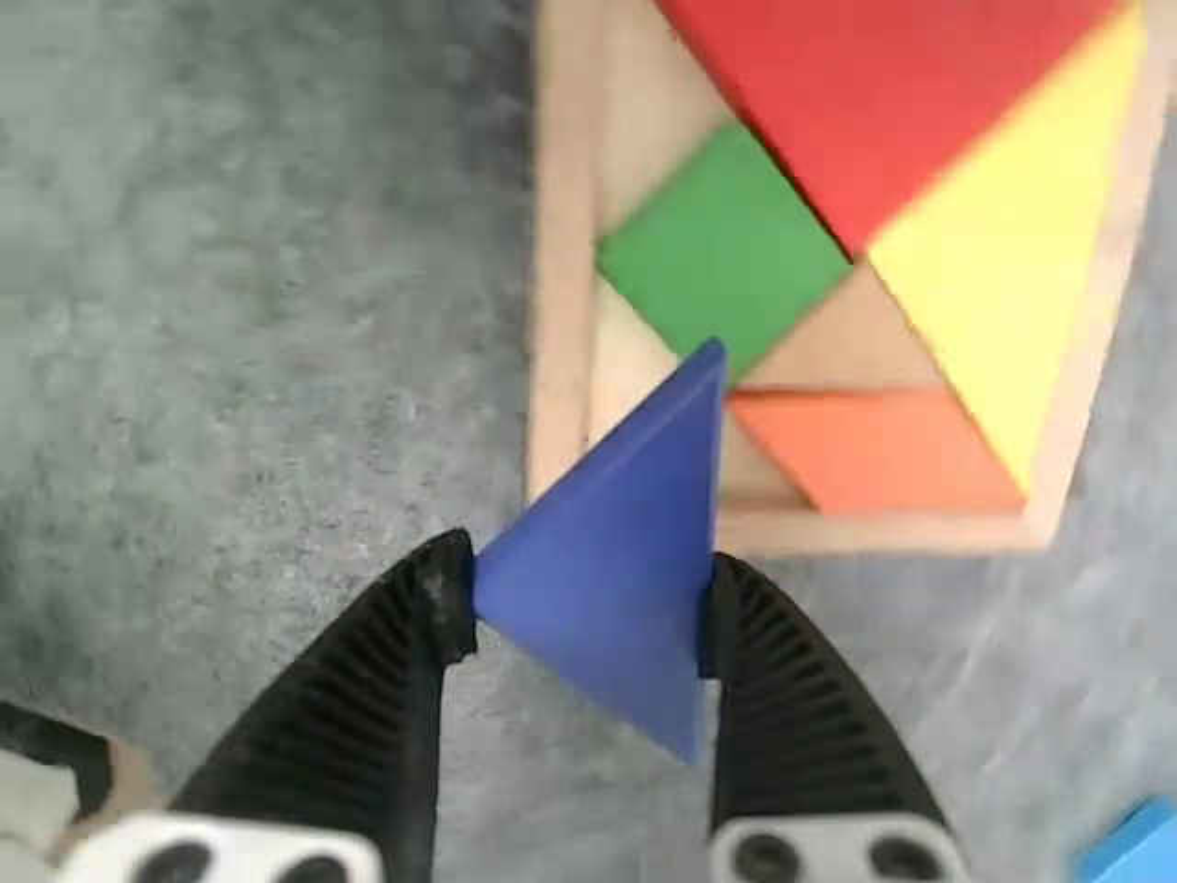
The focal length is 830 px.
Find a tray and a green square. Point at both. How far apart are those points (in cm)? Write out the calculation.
Tray: pixel (563, 276), depth ≈ 15.2 cm
Green square: pixel (725, 249), depth ≈ 15.6 cm
Difference across the image ≈ 3.1 cm
Depth difference = 15.6 − 15.2 = 0.4 cm
Total distance = √(difference across the image² + depth difference²) = √(3.1² + 0.4²) = 3.1 cm
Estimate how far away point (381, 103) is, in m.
0.145
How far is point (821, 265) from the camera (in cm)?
15.8
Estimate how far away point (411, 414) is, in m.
0.164
